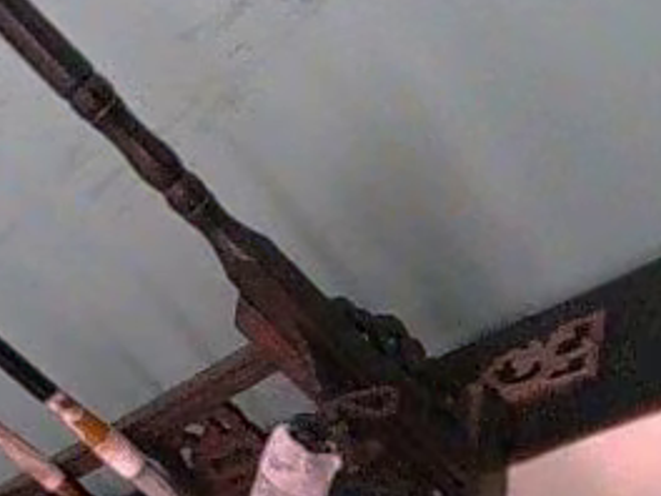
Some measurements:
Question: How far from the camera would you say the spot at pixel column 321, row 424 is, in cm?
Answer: 19.2 centimeters

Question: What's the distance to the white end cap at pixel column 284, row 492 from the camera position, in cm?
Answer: 19.0 centimeters

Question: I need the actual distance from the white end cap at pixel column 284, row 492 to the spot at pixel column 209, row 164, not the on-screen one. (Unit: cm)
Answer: 25.9 centimeters

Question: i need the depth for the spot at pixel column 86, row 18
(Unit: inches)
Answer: 15.7 inches

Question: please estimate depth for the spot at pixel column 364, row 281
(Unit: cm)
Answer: 45.3 centimeters

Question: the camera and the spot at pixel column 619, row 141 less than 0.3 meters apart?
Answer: Nope

